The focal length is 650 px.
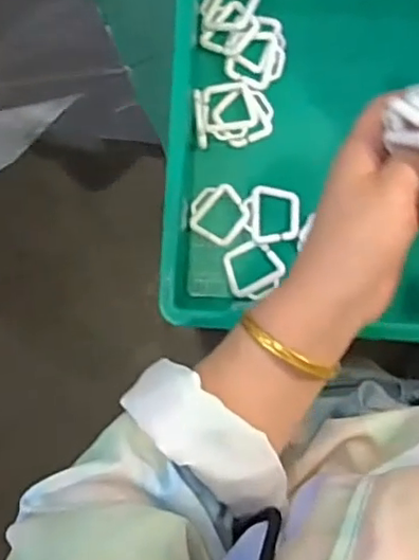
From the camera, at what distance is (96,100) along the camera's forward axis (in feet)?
4.46

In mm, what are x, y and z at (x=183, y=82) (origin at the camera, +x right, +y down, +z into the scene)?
(-22, -170, 531)

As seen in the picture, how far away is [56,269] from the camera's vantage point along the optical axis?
1503 millimetres

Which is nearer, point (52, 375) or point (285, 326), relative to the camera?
point (285, 326)

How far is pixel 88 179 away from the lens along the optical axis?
144.4 centimetres

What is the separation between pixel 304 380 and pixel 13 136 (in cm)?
54.4

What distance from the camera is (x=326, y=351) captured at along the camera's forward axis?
361 mm

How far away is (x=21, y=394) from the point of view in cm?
152.2

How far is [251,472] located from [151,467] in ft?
0.17

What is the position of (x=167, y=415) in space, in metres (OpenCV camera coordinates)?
(-0.022, 0.068, 0.344)

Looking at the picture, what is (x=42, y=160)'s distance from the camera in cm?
143.5

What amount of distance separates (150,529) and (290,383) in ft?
0.33

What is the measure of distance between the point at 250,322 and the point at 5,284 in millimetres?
1242

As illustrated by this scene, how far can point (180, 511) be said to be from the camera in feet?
1.11

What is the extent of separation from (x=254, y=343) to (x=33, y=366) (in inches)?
49.44

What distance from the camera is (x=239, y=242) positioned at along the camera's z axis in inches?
23.90

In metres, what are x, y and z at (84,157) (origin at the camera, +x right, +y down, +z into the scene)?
(-0.282, -0.280, 1.421)

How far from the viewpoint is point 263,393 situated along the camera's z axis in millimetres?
350

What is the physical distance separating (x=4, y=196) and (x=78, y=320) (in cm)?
33.0
